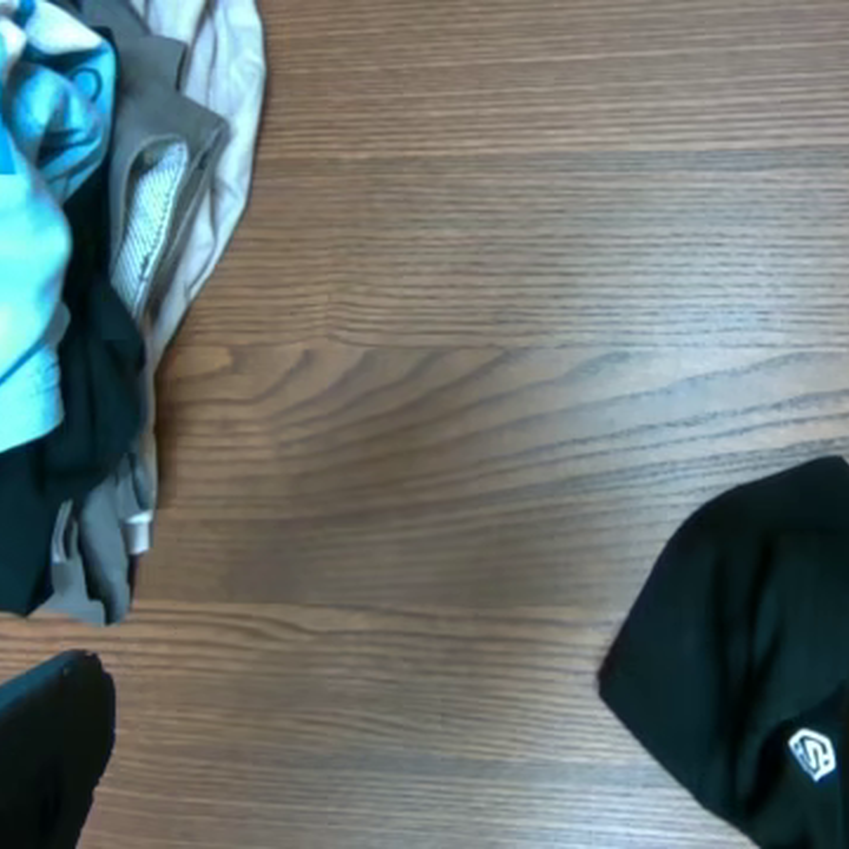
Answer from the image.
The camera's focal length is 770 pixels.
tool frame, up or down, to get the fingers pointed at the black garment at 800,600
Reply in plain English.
The gripper should go down.
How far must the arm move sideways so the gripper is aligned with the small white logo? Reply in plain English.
From here, 12.7 cm right.
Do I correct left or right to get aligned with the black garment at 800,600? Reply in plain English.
That's right.
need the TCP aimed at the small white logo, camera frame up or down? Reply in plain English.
Direction: down.
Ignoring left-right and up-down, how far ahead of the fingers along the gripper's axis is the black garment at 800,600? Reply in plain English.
Close to 16.8 cm.
